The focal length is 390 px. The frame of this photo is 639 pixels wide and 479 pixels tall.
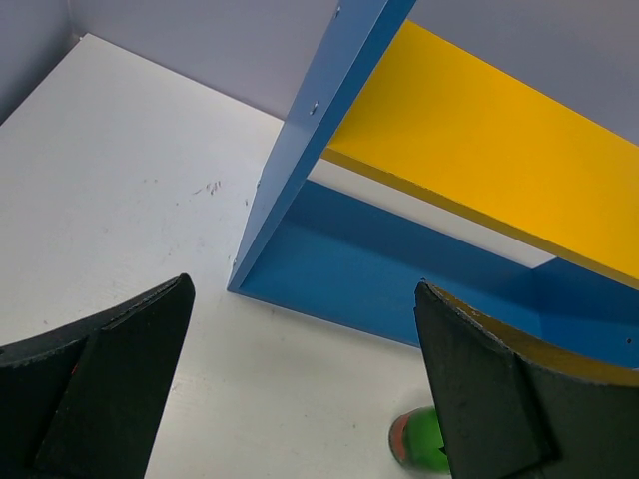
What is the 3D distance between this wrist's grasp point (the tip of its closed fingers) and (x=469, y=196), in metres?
0.184

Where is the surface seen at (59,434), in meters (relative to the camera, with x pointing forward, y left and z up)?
(0.075, 0.050, -0.037)

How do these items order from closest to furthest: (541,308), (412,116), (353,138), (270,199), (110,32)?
1. (353,138)
2. (412,116)
3. (270,199)
4. (110,32)
5. (541,308)

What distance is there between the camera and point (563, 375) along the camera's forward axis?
6.3cm

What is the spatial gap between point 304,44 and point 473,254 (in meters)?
0.416

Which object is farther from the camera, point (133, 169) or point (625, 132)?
point (625, 132)

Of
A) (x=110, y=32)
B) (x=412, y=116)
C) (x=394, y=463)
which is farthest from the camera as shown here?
(x=110, y=32)

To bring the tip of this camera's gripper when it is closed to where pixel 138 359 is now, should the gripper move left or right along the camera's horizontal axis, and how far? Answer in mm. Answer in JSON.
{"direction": "left", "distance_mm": 43}

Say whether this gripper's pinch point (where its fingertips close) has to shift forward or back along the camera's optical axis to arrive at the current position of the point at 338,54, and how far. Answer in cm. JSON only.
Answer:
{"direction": "forward", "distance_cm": 9.1}

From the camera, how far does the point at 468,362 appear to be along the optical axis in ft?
0.319

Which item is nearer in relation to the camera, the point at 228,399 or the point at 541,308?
the point at 228,399

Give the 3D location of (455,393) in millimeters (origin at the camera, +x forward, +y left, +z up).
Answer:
(106, -37, -41)

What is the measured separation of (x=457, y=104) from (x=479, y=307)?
36.9cm

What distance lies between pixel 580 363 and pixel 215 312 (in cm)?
41.5

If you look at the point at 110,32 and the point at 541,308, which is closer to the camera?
the point at 110,32

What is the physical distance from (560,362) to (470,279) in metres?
0.578

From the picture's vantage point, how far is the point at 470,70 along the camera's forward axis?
0.365 meters

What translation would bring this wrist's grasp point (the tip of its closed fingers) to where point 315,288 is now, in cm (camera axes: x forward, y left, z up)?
(35.3, -0.2, -4.2)

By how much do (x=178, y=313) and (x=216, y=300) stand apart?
1.087 feet

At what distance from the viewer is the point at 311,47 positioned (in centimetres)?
51.7

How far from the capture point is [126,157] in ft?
1.614

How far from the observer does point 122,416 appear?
9.8 centimetres

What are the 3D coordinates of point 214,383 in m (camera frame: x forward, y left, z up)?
(0.415, 0.111, -0.151)

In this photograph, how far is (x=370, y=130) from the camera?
272 mm

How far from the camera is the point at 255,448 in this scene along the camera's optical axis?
0.403 meters

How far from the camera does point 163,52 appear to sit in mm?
560

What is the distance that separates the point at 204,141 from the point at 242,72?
11.7 cm
